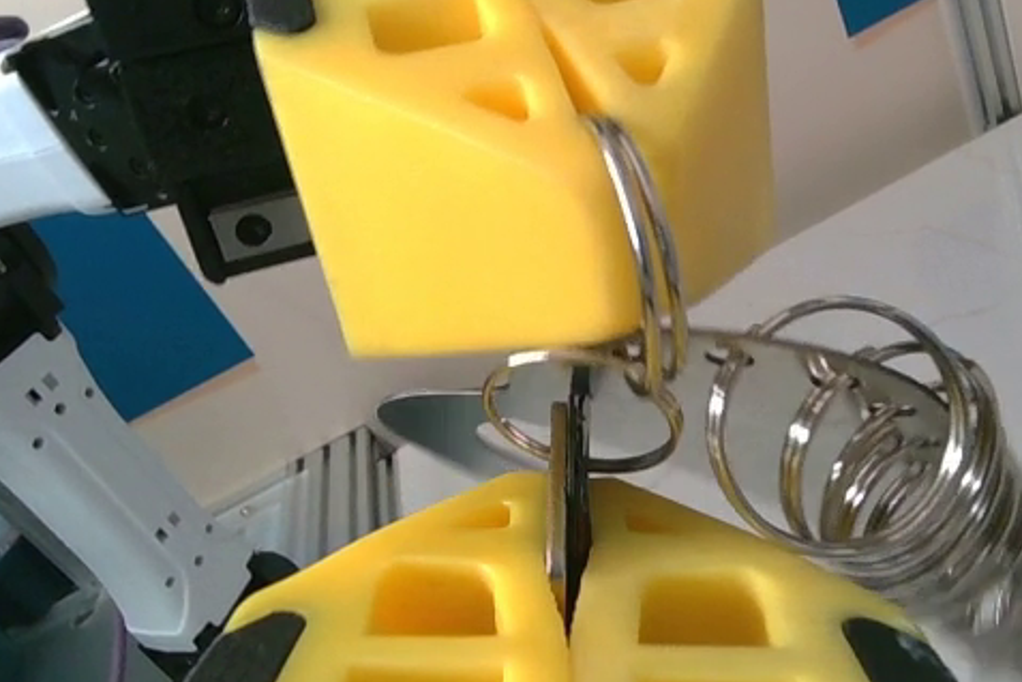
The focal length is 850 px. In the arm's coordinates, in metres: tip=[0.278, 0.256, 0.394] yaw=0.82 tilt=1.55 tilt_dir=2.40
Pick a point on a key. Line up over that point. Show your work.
Key: at (564, 483)
Where the gripper would land: (571, 522)
Error right in the picture ≈ 0.005 m
Error up in the picture ≈ -0.008 m, after correcting for the viewing angle (in raw pixels, the point is above the landing spot)
Picture right, in the arm's axes = (cos(yaw), sin(yaw)) = (cos(0.82), sin(0.82)) = (0.682, 0.731)
Picture up, in the arm's axes = (-sin(yaw), cos(yaw)) = (-0.731, 0.682)
Move = error right * picture right + error up * picture up = 0.005 * (0.682, 0.731) + (-0.008) * (-0.731, 0.682) = (0.009, -0.002) m
New position = tip + move = (0.278, 0.256) + (0.009, -0.002) = (0.287, 0.254) m
Length of the move = sqrt(0.009^2 + (-0.002)^2) = 0.009 m
Already lined up (within 0.02 m)? 0.009 < 0.02, so yes
